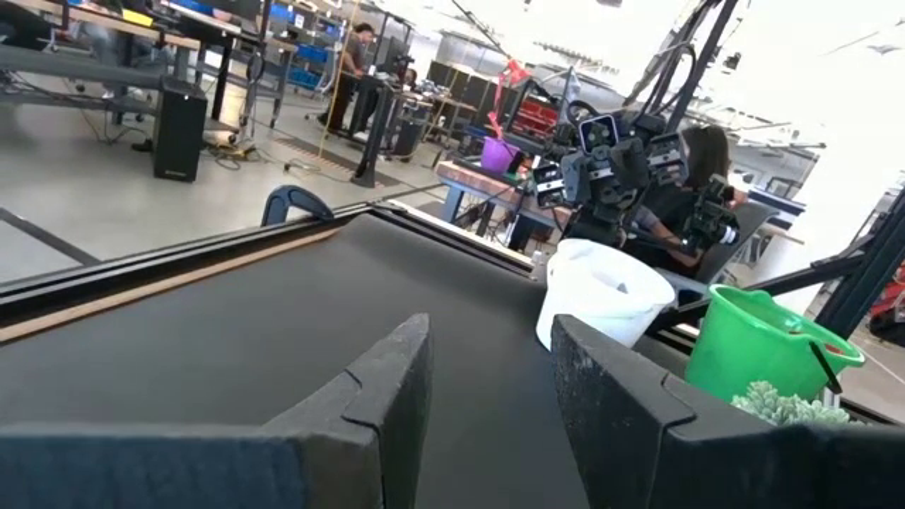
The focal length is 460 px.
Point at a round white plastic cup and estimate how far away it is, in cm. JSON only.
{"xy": [604, 289], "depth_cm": 49.8}
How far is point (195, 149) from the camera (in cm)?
306.9
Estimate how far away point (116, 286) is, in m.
0.395
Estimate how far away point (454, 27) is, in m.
4.869
